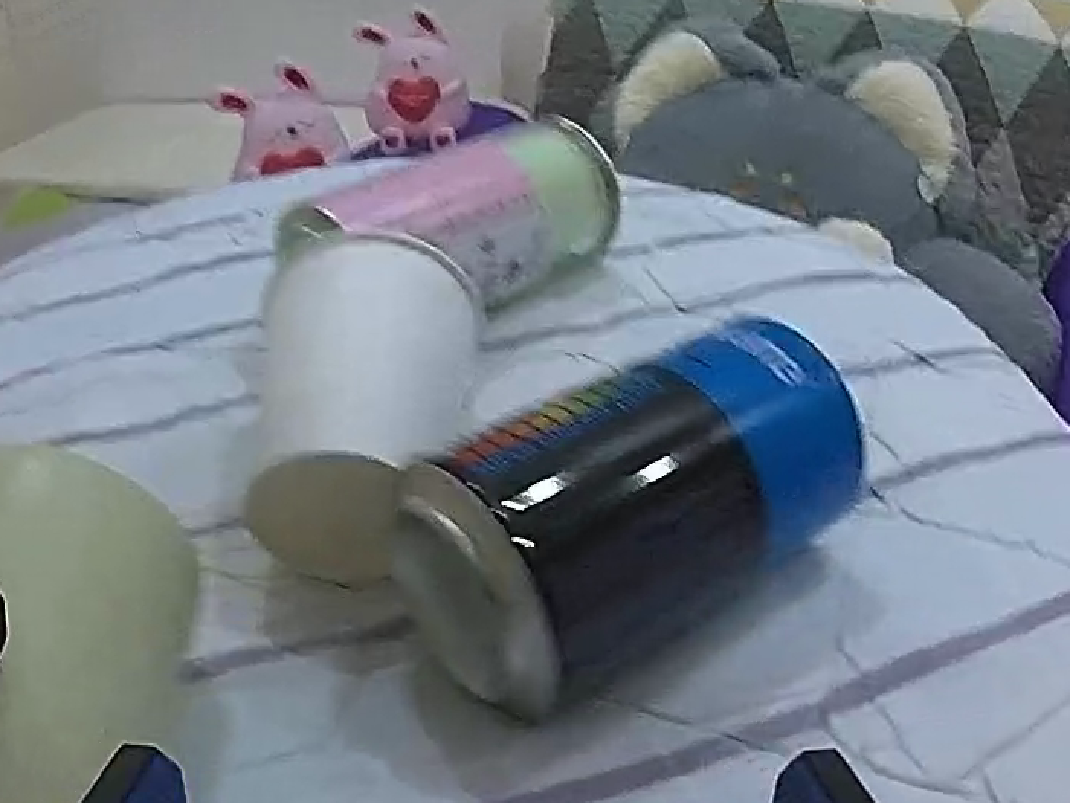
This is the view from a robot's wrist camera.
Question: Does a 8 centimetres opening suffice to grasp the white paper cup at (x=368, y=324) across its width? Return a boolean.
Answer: true

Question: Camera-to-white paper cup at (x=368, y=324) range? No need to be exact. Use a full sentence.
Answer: The white paper cup at (x=368, y=324) lies at roughly 25 centimetres from the camera.

